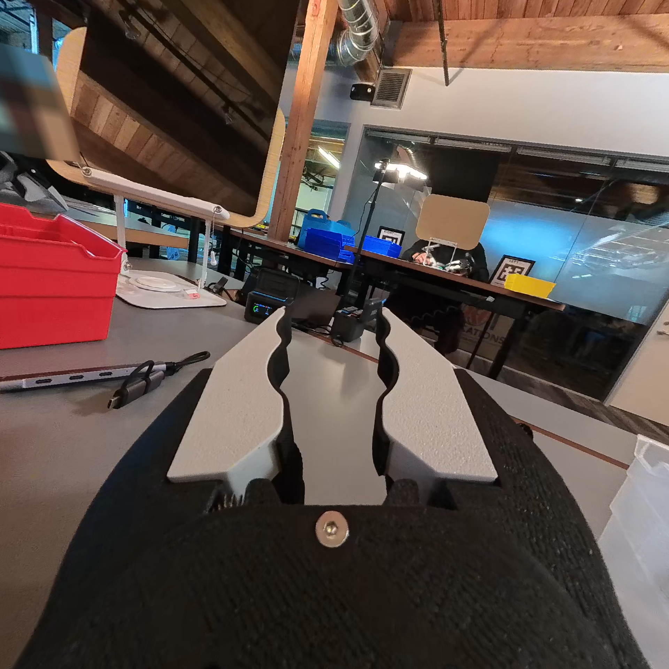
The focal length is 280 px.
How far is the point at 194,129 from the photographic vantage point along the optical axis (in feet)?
1.53

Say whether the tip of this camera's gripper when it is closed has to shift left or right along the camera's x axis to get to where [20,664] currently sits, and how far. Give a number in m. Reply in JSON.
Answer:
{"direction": "left", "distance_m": 0.044}

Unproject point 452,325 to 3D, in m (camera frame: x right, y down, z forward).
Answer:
(0.823, -0.062, 1.953)

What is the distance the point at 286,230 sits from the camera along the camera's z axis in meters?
2.98

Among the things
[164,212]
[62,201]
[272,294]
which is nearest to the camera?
[272,294]

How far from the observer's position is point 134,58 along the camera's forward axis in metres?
0.44

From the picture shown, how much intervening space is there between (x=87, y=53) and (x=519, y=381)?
3.80m

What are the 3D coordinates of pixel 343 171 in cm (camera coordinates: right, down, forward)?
(12.8, -226.8, 389.9)

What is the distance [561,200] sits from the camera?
306.6 centimetres

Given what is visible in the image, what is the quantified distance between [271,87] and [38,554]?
64.0 cm

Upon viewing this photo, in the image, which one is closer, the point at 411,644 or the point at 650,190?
the point at 411,644

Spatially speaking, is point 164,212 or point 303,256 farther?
point 164,212

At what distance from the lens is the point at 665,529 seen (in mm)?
136

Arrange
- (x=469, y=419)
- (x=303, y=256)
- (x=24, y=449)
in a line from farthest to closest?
(x=303, y=256)
(x=24, y=449)
(x=469, y=419)

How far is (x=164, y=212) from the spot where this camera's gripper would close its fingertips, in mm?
2602

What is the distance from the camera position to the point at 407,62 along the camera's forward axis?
3.29 m

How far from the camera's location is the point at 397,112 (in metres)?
3.48

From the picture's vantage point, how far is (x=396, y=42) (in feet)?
10.77

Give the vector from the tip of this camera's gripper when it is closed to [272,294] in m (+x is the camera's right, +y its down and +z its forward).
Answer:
(-0.110, -0.058, 0.346)

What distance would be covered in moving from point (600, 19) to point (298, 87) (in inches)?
111.91

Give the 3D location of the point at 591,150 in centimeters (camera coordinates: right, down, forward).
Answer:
(258.6, -185.4, 282.1)

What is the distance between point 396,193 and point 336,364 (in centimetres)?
389.7

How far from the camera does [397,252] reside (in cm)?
211.4

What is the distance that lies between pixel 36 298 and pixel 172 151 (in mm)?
347

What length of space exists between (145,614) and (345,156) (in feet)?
14.93

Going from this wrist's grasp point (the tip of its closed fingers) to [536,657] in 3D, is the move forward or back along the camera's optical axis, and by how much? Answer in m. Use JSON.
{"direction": "back", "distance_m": 0.116}
